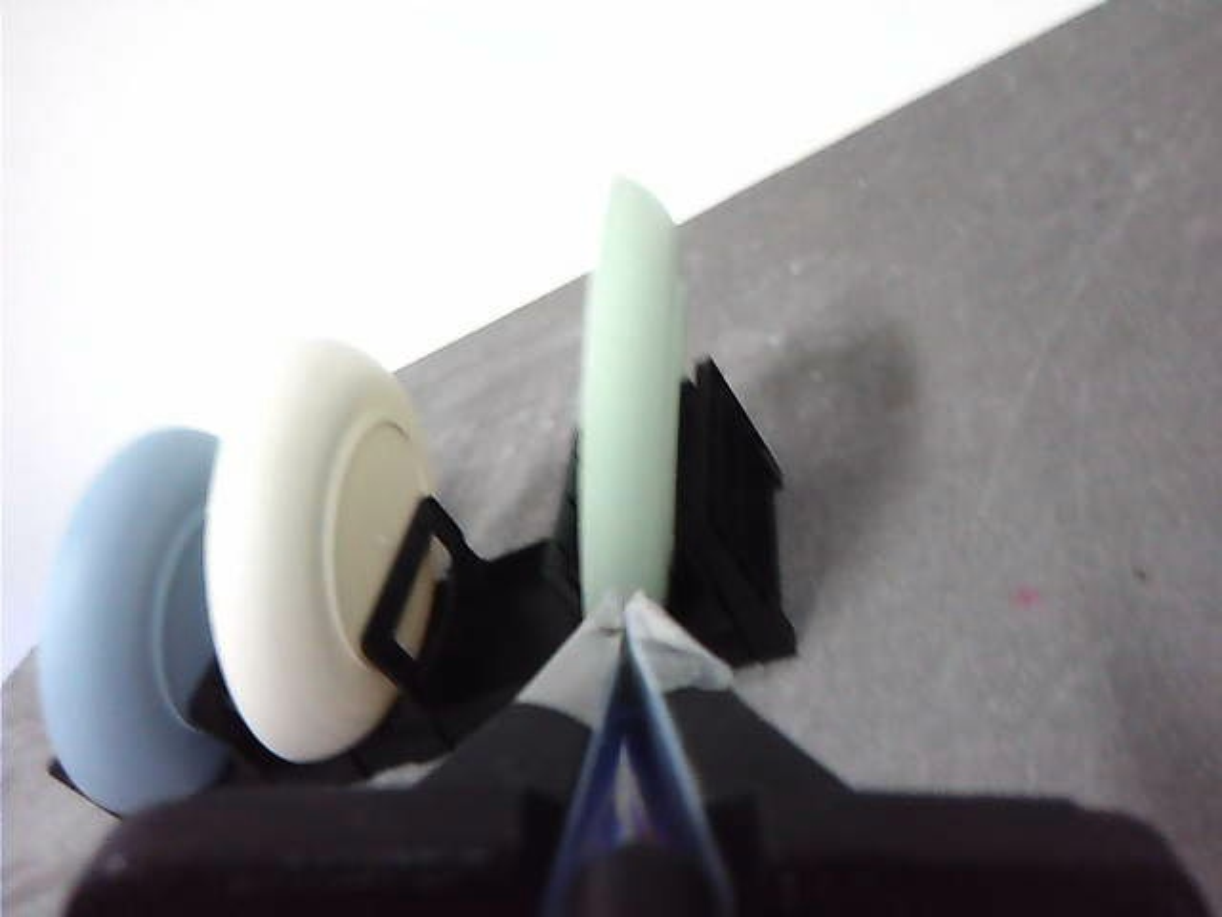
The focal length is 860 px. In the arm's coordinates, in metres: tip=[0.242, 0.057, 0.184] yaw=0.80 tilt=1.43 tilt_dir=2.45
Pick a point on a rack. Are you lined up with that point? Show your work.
Rack: at (736, 537)
Going straight down, the gripper lands: below the image
Offset right in the image ≈ -0.014 m
Offset up in the image ≈ 0.178 m
Image right, in the arm's axes = (cos(yaw), sin(yaw)) = (cos(0.80), sin(0.80)) = (0.697, 0.717)
Image up, in the arm's axes = (-sin(yaw), cos(yaw)) = (-0.717, 0.697)
Move = offset right × image right + offset up × image up = -0.014 × (0.697, 0.717) + 0.178 × (-0.717, 0.697) = (-0.137, 0.114) m
Target = tip + move = (0.242, 0.057) + (-0.137, 0.114) = (0.105, 0.171) m
Distance to move = √((-0.137)² + 0.114²) = 0.178 m
Lined up (within 0.02 m)? 0.178 ≥ 0.02, so no
